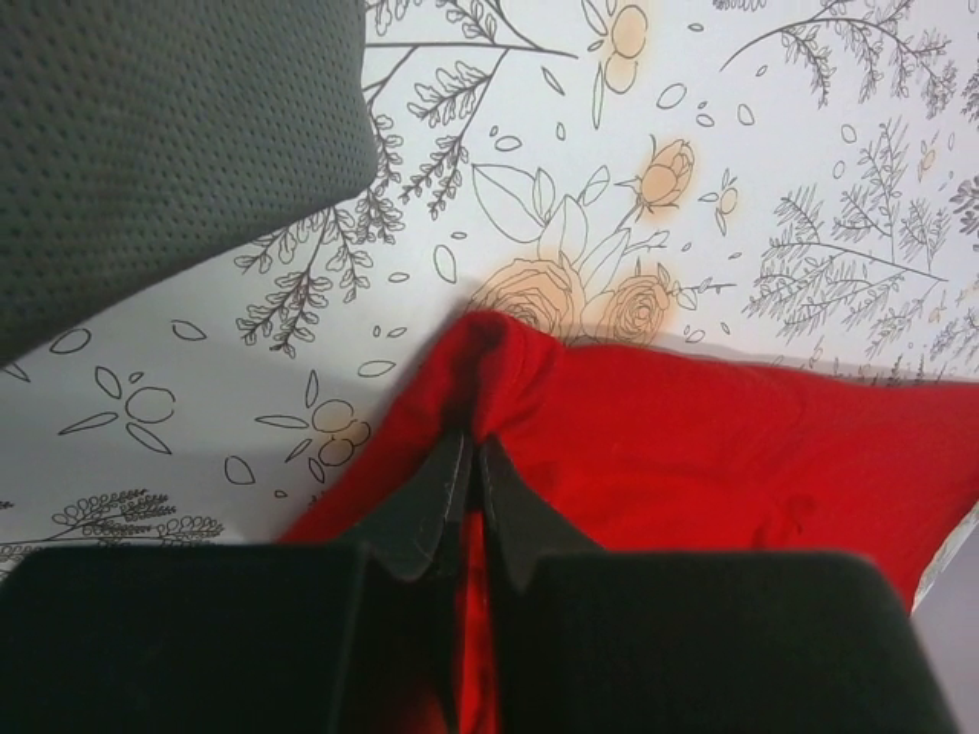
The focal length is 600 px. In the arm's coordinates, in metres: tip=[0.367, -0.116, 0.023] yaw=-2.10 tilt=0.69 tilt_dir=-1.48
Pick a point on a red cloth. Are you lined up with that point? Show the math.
Red cloth: pixel (658, 450)
Going straight down, the gripper lands at: (456, 431)
Offset right in the image ≈ 0.079 m
Offset up in the image ≈ -0.036 m
Image right, in the arm's axes = (cos(yaw), sin(yaw)) = (cos(-2.10), sin(-2.10)) = (-0.505, -0.863)
Image up, in the arm's axes = (-sin(yaw), cos(yaw)) = (0.863, -0.505)
Move = offset right × image right + offset up × image up = 0.079 × (-0.505, -0.863) + (-0.036) × (0.863, -0.505) = (-0.071, -0.050) m
Goal = tip + move = (0.367, -0.116) + (-0.071, -0.050) = (0.296, -0.166) m
Length of the move = √((-0.071)² + (-0.050)²) = 0.087 m
Lined up (within 0.02 m)? 0.087 ≥ 0.02, so no
